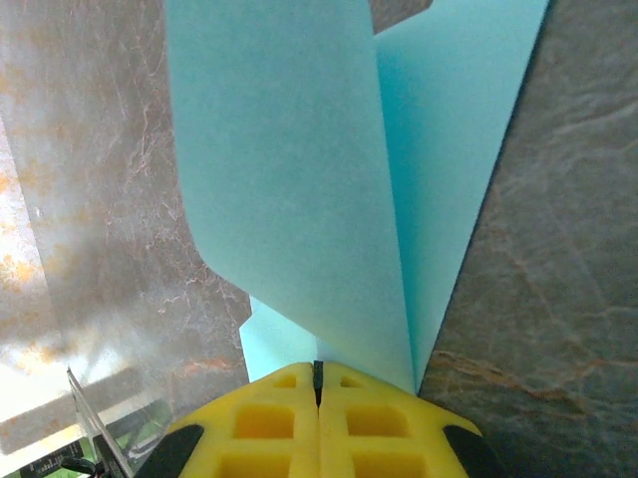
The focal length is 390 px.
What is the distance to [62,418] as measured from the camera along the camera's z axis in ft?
2.115

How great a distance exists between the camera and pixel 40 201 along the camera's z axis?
0.421 meters

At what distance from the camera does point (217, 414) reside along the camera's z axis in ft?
0.221

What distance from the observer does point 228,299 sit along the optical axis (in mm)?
126

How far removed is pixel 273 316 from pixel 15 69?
1.293 ft

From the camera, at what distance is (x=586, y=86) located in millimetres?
44

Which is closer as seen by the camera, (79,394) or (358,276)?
(358,276)

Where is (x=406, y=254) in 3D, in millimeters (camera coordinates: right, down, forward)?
(14, 3, 67)

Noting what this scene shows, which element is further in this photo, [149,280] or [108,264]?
[108,264]

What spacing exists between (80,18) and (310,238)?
0.181m

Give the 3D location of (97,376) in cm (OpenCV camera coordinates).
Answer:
(-22.9, 14.3, 39.2)

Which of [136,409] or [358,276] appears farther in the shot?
[136,409]

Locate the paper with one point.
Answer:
(289, 179)

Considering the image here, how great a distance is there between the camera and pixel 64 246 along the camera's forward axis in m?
0.364

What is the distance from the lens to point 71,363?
568 millimetres

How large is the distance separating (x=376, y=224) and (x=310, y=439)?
0.036 m

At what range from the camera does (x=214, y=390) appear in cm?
15.4

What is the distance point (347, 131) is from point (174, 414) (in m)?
0.202
